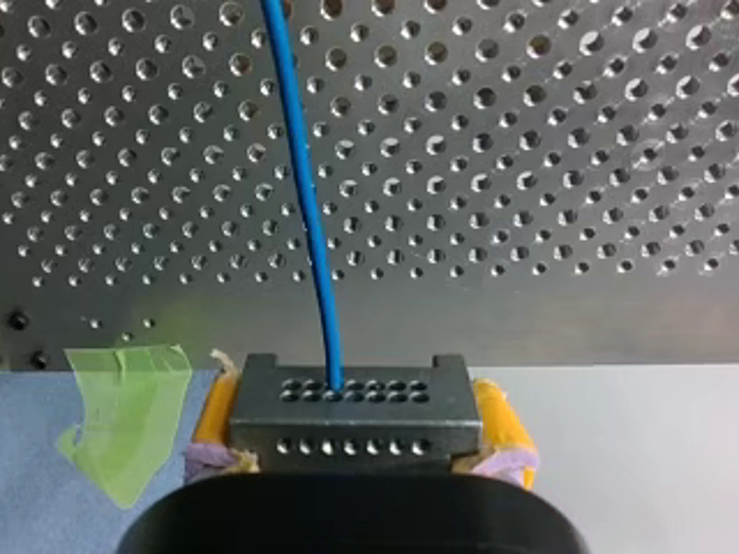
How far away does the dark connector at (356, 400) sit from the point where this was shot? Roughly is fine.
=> Around 117 millimeters.
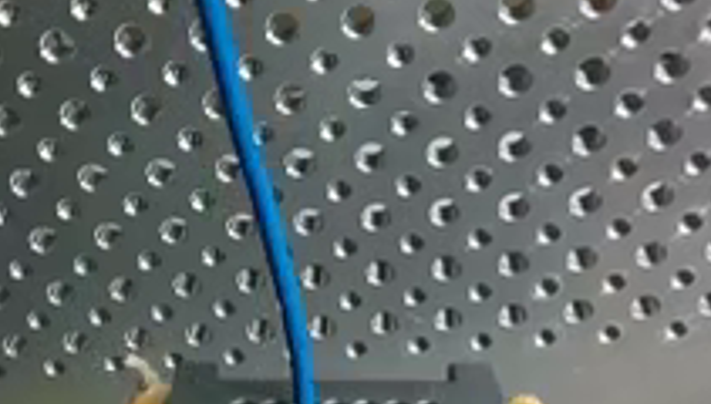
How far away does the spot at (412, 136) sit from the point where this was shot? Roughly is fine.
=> Around 283 millimeters.
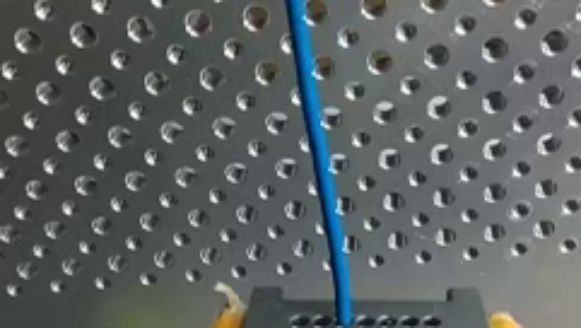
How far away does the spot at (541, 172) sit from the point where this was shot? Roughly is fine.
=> Around 274 millimeters.
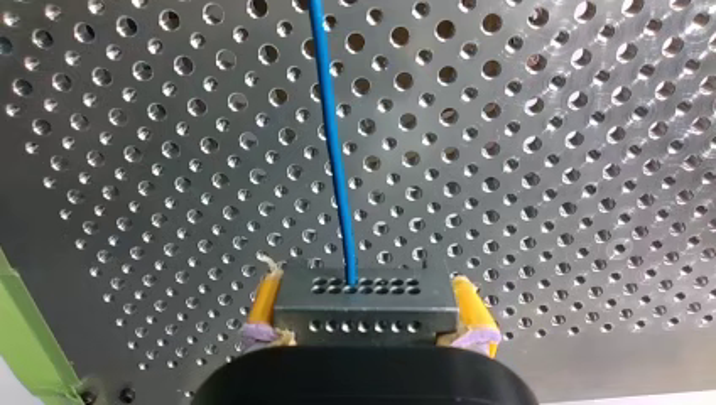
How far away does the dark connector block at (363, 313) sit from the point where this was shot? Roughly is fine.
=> Around 117 millimeters.
